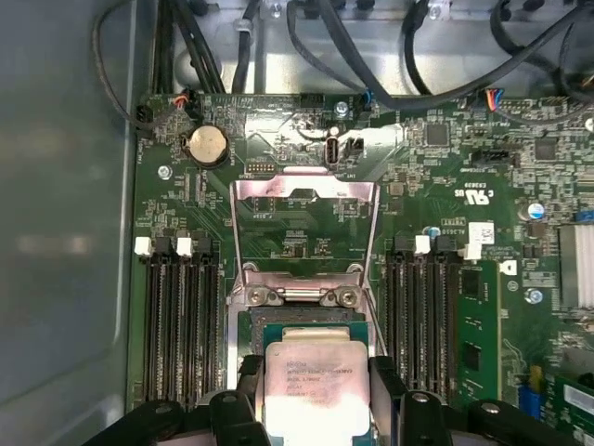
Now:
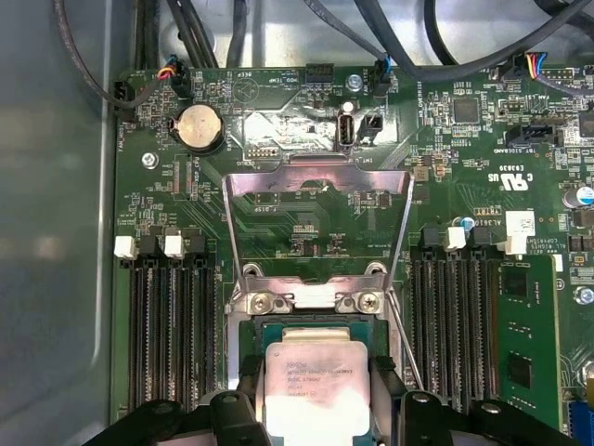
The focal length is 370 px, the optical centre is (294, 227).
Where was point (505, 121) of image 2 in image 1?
[470, 144]
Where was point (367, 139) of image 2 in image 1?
[351, 158]
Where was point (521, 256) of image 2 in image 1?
[475, 261]
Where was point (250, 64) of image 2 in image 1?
[252, 89]
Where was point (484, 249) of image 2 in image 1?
[446, 254]
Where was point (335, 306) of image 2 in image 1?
[320, 300]
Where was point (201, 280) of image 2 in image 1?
[207, 275]
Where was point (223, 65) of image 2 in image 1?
[229, 89]
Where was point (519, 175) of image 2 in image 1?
[481, 191]
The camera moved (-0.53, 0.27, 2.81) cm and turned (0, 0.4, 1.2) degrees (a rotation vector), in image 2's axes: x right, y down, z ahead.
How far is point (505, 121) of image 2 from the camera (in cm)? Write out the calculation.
Match in image 1: (470, 144)
Lens distortion: small
Corrected for the turn = (470, 144) rotated by (0, -0.4, -1.2) degrees = (465, 141)
Disparity in x = 465 - 505 = -40 px
Pixels from centre = 465 - 294 = 171 px
Depth = (focal length * move right - pixels from centre * move ahead) / disparity = (370 * (-0.53) - 171 * 2.81) / (-40) = (-196.1 - 480.51) / (-40) = -676.61 / (-40) = 16.9 cm
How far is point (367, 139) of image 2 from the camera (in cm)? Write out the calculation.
Match in image 1: (351, 158)
Lens distortion: small
Corrected for the turn = (351, 158) rotated by (0, -0.4, -1.2) degrees = (347, 157)
Disparity in x = 347 - 367 = -20 px
Pixels from centre = 347 - 294 = 53 px
Depth = (focal length * move right - pixels from centre * move ahead) / disparity = (370 * (-0.53) - 53 * 2.81) / (-20) = (-196.1 - 148.93) / (-20) = -345.03 / (-20) = 17.3 cm
